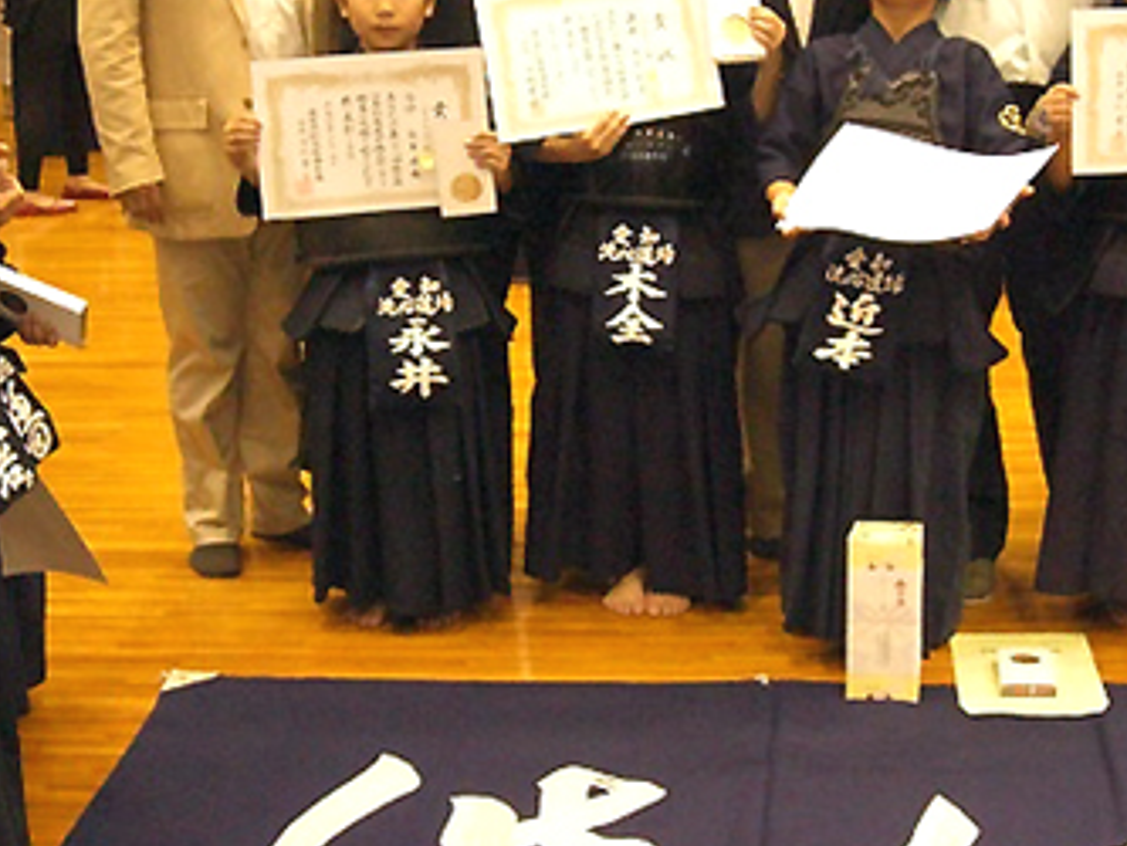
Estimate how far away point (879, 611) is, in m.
3.33
